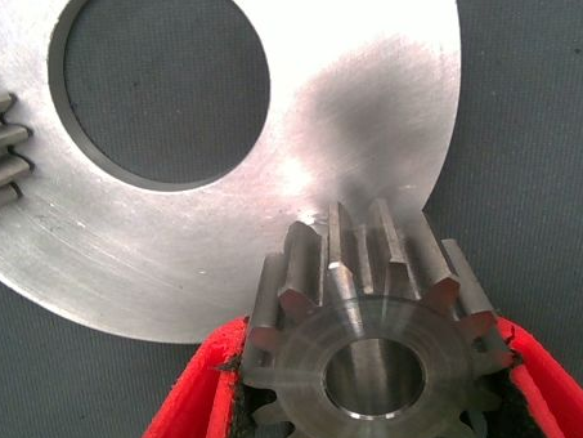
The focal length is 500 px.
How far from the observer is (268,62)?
0.108m

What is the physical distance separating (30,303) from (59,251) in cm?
2.4

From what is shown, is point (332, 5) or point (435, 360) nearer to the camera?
point (435, 360)

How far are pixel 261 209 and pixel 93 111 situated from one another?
46 millimetres

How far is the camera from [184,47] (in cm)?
11.3

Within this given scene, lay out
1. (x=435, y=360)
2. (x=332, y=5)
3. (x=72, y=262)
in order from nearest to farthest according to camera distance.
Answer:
(x=435, y=360) → (x=332, y=5) → (x=72, y=262)

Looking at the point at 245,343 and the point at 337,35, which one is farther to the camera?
the point at 337,35

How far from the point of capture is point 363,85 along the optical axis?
0.109 metres

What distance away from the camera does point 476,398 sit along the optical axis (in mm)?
78

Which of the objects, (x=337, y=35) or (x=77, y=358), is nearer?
(x=337, y=35)

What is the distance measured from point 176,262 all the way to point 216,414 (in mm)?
60

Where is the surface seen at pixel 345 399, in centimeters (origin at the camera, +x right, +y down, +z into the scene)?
(0.9, 2.9, 8.1)

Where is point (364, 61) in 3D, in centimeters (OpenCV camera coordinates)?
(1.6, -3.4, 10.7)

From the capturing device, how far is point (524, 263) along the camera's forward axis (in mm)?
130

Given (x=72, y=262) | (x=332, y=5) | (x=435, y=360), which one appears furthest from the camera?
(x=72, y=262)

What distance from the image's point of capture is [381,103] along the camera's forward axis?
110mm

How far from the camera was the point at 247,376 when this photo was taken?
0.257 ft

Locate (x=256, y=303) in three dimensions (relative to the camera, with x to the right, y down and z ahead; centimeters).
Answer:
(-0.6, 1.4, 8.3)

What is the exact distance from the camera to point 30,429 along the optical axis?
0.155 metres

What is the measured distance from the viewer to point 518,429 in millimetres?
73

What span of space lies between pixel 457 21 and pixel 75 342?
0.129 metres

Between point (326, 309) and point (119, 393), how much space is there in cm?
10.2

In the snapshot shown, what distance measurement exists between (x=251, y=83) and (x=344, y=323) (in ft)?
0.211
